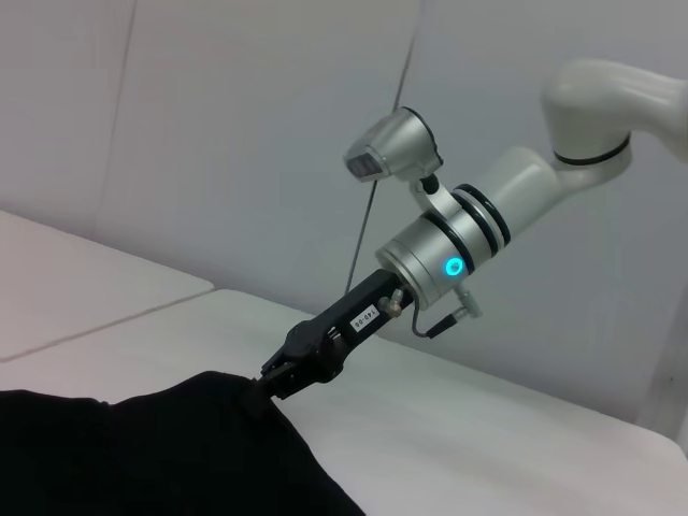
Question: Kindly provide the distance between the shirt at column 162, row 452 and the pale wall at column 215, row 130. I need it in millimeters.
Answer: Straight-line distance, the shirt at column 162, row 452 to the pale wall at column 215, row 130: 525 mm.

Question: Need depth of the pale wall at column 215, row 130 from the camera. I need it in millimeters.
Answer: The pale wall at column 215, row 130 sits 848 mm from the camera.

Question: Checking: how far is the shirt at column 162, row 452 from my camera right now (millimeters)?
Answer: The camera sees the shirt at column 162, row 452 at a depth of 412 mm.

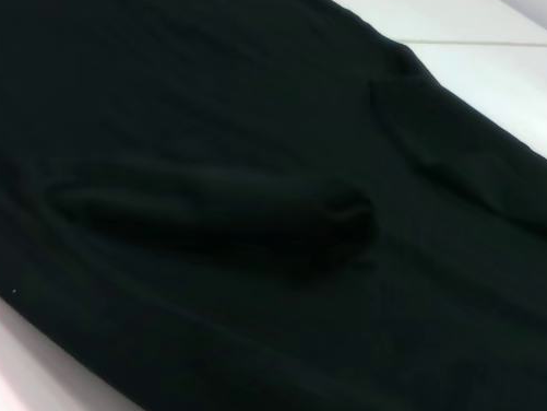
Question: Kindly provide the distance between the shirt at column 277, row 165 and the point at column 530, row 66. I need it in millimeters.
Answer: Straight-line distance, the shirt at column 277, row 165 to the point at column 530, row 66: 479 mm.

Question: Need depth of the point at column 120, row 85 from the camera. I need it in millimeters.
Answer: The point at column 120, row 85 sits 400 mm from the camera.

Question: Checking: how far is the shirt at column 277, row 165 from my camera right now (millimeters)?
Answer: The camera sees the shirt at column 277, row 165 at a depth of 389 mm.

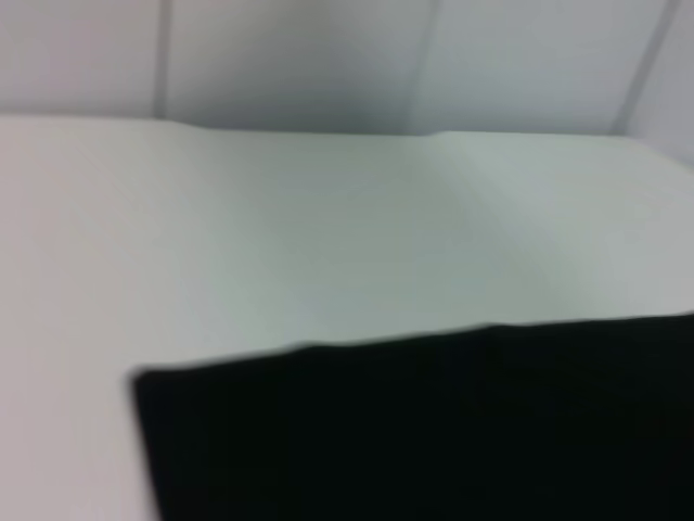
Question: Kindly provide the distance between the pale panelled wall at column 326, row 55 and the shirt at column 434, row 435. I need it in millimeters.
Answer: Straight-line distance, the pale panelled wall at column 326, row 55 to the shirt at column 434, row 435: 564 mm.

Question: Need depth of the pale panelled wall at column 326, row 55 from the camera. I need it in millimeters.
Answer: The pale panelled wall at column 326, row 55 sits 839 mm from the camera.

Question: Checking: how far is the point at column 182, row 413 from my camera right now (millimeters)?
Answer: The camera sees the point at column 182, row 413 at a depth of 398 mm.

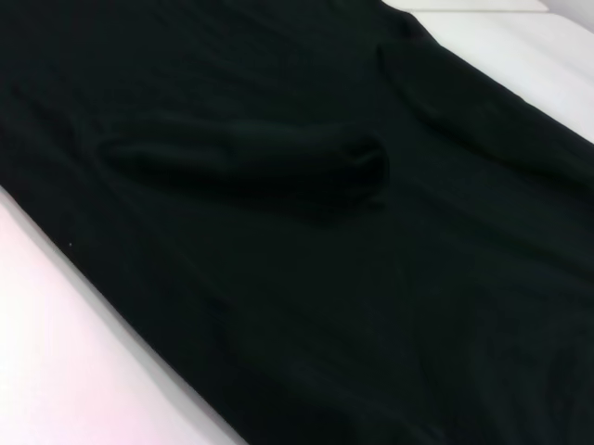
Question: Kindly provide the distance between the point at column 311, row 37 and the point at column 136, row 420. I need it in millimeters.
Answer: Straight-line distance, the point at column 311, row 37 to the point at column 136, row 420: 381 mm.

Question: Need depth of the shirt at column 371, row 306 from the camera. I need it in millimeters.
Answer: The shirt at column 371, row 306 sits 266 mm from the camera.

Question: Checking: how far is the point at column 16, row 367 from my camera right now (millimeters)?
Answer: The camera sees the point at column 16, row 367 at a depth of 197 mm.

